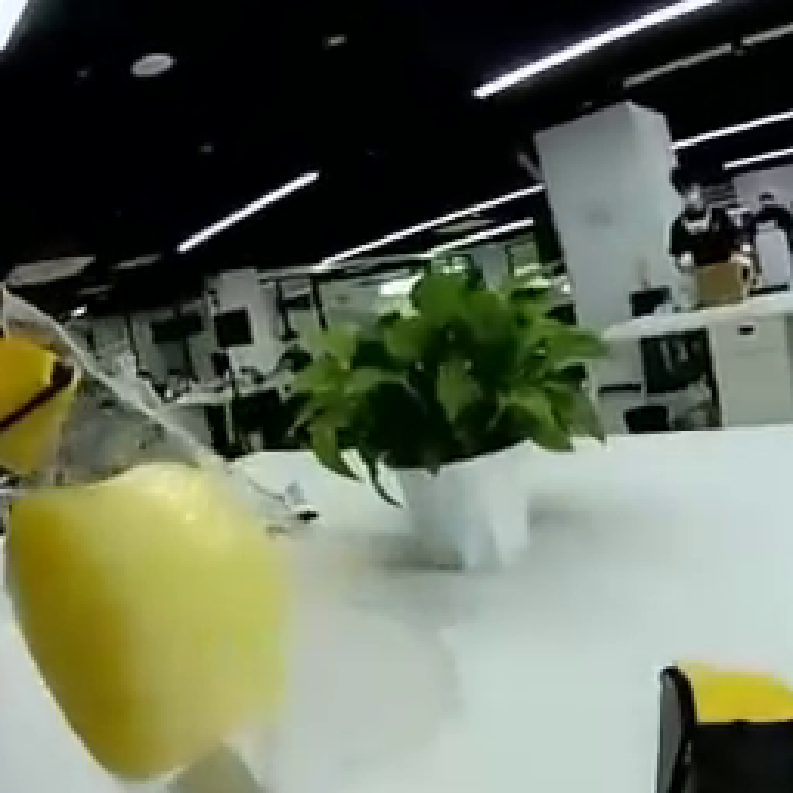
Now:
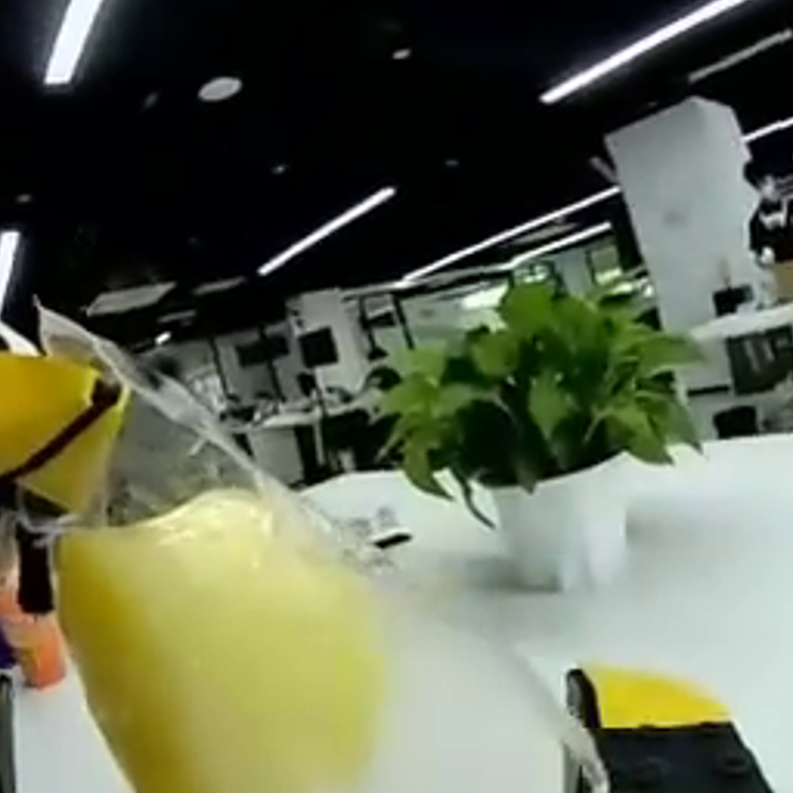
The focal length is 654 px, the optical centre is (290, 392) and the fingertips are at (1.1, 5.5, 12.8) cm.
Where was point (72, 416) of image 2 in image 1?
[32, 393]
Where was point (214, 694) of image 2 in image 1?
[154, 653]
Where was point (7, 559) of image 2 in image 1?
out of view
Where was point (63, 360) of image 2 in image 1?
[22, 342]
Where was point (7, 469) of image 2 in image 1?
out of view
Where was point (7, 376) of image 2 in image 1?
out of view
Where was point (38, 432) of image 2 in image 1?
[0, 405]
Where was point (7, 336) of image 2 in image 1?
out of view
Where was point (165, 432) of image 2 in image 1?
[110, 408]
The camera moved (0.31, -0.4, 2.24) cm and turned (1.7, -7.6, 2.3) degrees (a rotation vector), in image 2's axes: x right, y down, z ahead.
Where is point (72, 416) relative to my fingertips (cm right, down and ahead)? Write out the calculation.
In image 1: (32, 393)
Lens distortion: too large to triangulate
Depth ≈ 13.9 cm
Right of the camera ≈ -4.8 cm
Down from the camera ≈ 0.5 cm
From the fingertips = (right, down, depth) - fingertips = (-4.8, 0.5, 13.9) - (1.1, 5.5, 12.8) = (-5.9, -5.0, 1.1) cm
Between the fingers? no
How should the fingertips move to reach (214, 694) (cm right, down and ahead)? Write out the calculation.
In image 1: (154, 653)
Lens distortion: too large to triangulate
Depth ≈ 10.3 cm
Right of the camera ≈ -1.3 cm
Down from the camera ≈ 5.2 cm
From the fingertips = (right, down, depth) - fingertips = (-1.3, 5.2, 10.3) - (1.1, 5.5, 12.8) = (-2.4, -0.3, -2.5) cm
Between the fingers? maybe
